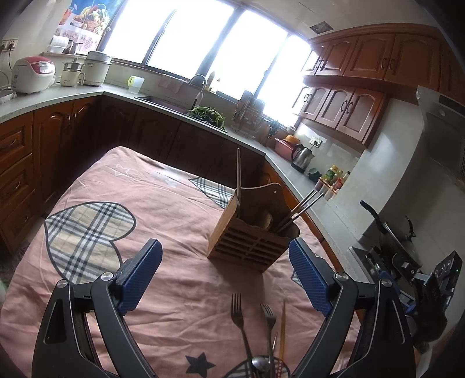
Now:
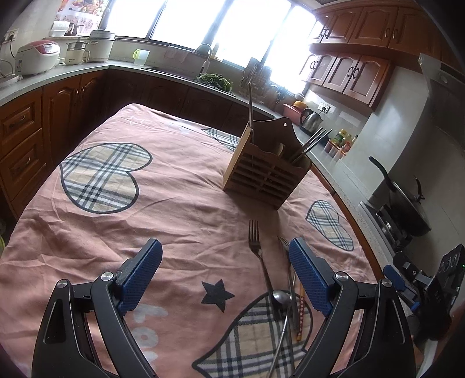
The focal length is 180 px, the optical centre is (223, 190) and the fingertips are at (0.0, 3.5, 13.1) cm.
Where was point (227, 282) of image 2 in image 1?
[209, 354]
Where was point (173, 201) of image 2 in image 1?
[157, 277]
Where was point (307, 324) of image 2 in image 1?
out of view
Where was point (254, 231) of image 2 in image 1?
[236, 305]
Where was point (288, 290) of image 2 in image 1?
[267, 355]
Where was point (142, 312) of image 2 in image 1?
out of view
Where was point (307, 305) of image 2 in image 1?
[285, 365]
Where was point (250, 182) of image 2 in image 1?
[235, 252]
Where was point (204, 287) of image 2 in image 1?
[188, 360]
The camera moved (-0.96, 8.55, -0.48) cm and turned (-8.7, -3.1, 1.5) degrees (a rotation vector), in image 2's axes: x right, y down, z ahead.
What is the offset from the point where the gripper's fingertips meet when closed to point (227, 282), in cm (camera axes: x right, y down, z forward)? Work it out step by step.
Same point in image 1: (209, 354)
Lens distortion: too large to triangulate
Depth: about 21.5 cm
Right of the camera: about 0.5 cm
Down from the camera: about 12.1 cm
Offset = (right, down, depth) - fingertips = (0.5, 12.1, 21.5) - (0.0, 3.5, 13.1) = (0.5, 8.6, 8.4) cm
Between the fingers? no
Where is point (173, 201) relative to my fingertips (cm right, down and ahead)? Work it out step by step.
Same point in image 1: (157, 277)
Lens distortion: too large to triangulate
Depth: about 28.4 cm
Right of the camera: about -8.2 cm
Down from the camera: about 1.8 cm
Offset = (right, down, depth) - fingertips = (-8.2, 1.8, 28.4) - (0.0, 3.5, 13.1) = (-8.2, -1.7, 15.3) cm
Between the fingers? no
